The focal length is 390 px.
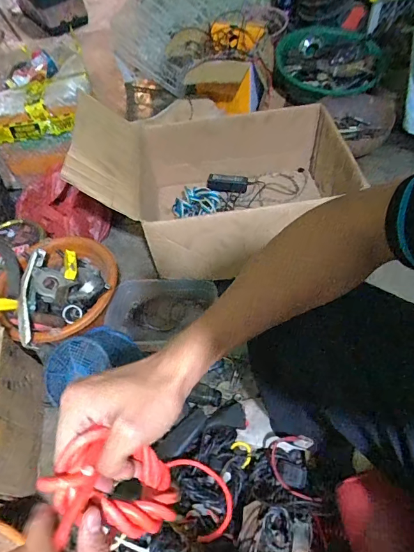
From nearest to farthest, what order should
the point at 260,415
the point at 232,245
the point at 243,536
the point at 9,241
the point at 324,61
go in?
the point at 243,536
the point at 260,415
the point at 232,245
the point at 9,241
the point at 324,61

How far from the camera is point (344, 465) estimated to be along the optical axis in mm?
665

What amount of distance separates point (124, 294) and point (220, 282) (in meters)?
0.23

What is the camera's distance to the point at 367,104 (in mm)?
1125

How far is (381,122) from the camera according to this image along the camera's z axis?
1.13 metres

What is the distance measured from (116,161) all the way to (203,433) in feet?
1.96

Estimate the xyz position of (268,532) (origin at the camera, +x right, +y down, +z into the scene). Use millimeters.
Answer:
(95, 401, 603)

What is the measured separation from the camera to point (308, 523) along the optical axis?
609mm

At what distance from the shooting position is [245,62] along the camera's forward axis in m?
1.19

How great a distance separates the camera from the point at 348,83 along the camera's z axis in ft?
4.03

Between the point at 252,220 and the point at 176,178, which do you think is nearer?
the point at 252,220

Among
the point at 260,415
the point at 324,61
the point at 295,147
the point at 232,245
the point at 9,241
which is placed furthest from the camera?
the point at 324,61

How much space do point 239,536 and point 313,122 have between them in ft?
3.07

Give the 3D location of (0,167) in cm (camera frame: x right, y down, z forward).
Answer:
(-60.2, -31.6, 112.6)

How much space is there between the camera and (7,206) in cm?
105.8

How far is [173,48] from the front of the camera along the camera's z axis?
4.132 feet

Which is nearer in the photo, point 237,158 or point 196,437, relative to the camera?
point 196,437

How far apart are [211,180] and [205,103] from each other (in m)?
0.39

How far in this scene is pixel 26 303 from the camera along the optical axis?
0.78m

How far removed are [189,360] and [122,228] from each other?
2.785ft

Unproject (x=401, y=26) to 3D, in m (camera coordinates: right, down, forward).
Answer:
(0.700, -0.898, 1.387)

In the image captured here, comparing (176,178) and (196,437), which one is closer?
(196,437)
